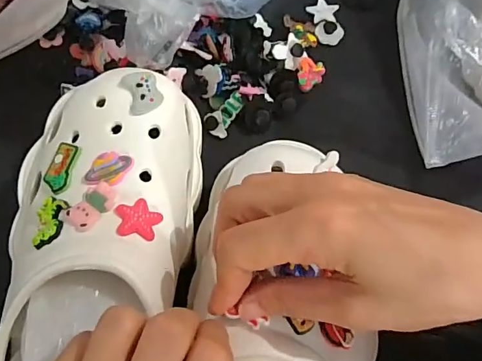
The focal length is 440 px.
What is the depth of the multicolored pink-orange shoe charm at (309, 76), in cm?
35.9
